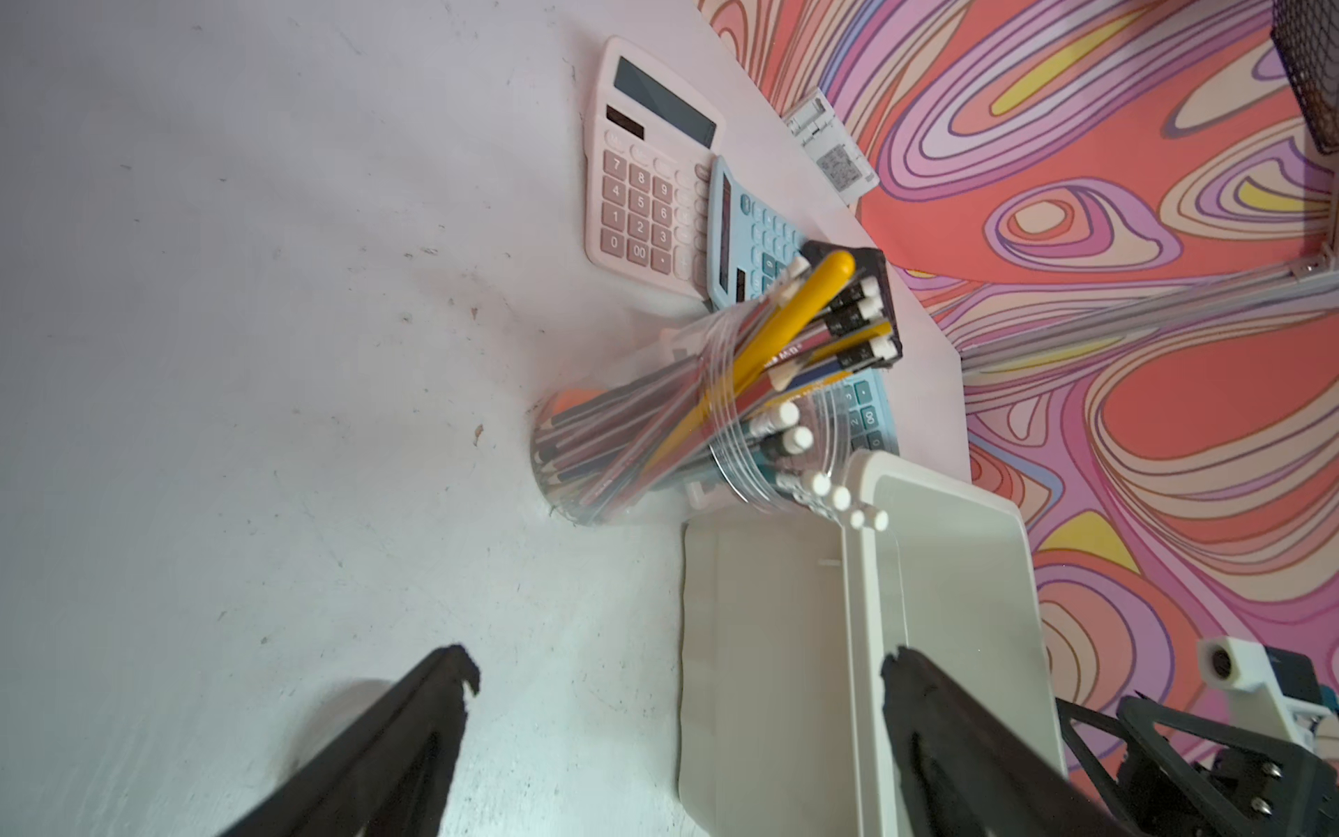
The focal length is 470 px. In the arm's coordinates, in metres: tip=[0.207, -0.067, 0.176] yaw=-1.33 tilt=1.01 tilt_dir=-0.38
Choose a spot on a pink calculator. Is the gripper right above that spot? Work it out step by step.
Pink calculator: at (653, 123)
Spot straight below the gripper: (422, 615)
Gap right in the picture ≈ 0.103 m
Gap up in the picture ≈ 0.309 m
Picture right, in the arm's axes = (cos(yaw), sin(yaw)) = (cos(-1.33), sin(-1.33)) = (0.238, -0.971)
Picture up, in the arm's axes = (-sin(yaw), cos(yaw)) = (0.971, 0.238)
Move = gap right × picture right + gap up × picture up = 0.103 × (0.238, -0.971) + 0.309 × (0.971, 0.238) = (0.325, -0.026) m
Goal = tip + move = (0.207, -0.067) + (0.325, -0.026) = (0.532, -0.093) m
Distance to move = √(0.325² + (-0.026)²) = 0.326 m
Lined up (within 0.02 m)? 0.326 ≥ 0.02, so no
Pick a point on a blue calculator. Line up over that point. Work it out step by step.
Blue calculator: at (755, 242)
Spot straight below the gripper: (422, 615)
Gap right in the picture ≈ 0.222 m
Gap up in the picture ≈ 0.273 m
Picture right, in the arm's axes = (cos(yaw), sin(yaw)) = (cos(-1.33), sin(-1.33)) = (0.238, -0.971)
Picture up, in the arm's axes = (-sin(yaw), cos(yaw)) = (0.971, 0.238)
Move = gap right × picture right + gap up × picture up = 0.222 × (0.238, -0.971) + 0.273 × (0.971, 0.238) = (0.318, -0.151) m
Goal = tip + move = (0.207, -0.067) + (0.318, -0.151) = (0.525, -0.218) m
Distance to move = √(0.318² + (-0.151)²) = 0.352 m
Lined up before the move (within 0.02 m)? 0.352 ≥ 0.02, so no
